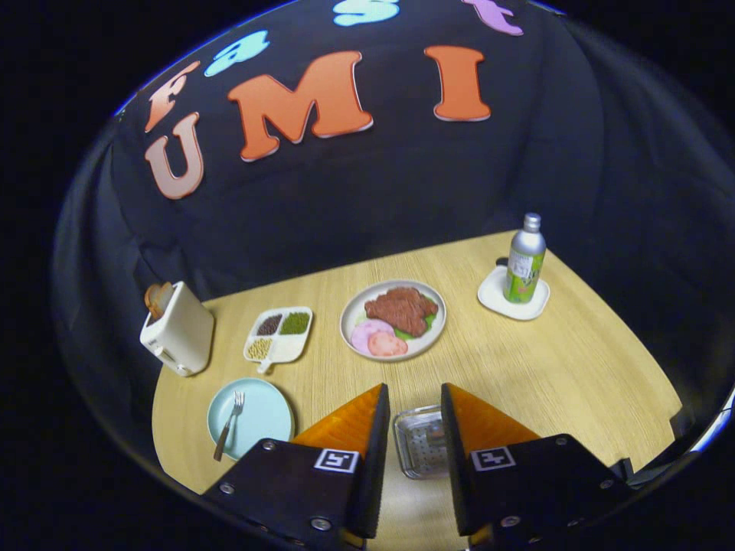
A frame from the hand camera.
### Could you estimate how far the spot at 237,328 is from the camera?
59.7 centimetres.

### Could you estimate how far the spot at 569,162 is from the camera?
48.9 centimetres.

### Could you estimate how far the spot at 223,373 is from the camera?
47.0 centimetres.

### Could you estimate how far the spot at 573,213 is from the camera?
61.0 centimetres.

